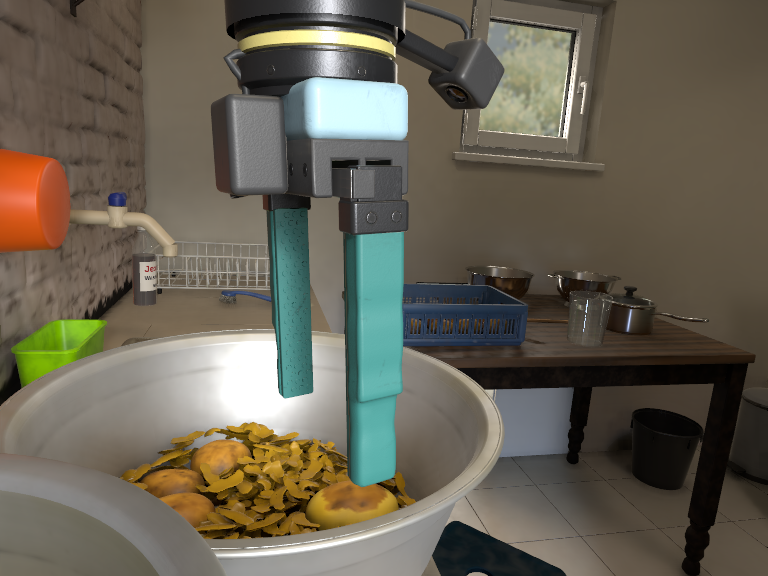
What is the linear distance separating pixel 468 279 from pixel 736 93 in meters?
1.491

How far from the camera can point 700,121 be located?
231.6 cm

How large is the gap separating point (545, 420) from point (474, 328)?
117.7cm

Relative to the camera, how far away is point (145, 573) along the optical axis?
0.225m

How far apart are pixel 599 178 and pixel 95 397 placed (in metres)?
2.165

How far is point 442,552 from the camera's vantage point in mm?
1112

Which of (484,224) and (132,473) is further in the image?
(484,224)

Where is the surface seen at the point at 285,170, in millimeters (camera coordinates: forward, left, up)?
(203, 37, 44)

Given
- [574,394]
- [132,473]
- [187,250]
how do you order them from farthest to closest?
[574,394], [187,250], [132,473]

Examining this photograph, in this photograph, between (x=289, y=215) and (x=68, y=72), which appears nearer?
(x=289, y=215)

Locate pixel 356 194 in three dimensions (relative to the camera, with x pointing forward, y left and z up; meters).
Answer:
(0.175, 0.009, 0.031)

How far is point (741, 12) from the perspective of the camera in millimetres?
2251

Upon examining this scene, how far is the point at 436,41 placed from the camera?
2.000 meters

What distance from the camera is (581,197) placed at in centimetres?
226.6

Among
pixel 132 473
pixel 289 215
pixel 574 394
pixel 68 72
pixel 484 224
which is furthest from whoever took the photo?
pixel 574 394

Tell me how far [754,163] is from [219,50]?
2330mm

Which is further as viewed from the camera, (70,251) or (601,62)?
(601,62)

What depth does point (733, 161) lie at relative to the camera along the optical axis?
2.395 m

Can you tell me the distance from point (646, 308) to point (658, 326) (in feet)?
0.702

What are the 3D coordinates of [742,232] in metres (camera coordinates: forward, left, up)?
(2.486, -1.665, 0.258)

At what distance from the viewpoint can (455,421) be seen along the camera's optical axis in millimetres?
584

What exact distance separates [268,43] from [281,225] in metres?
0.094

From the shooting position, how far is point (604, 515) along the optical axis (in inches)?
81.07
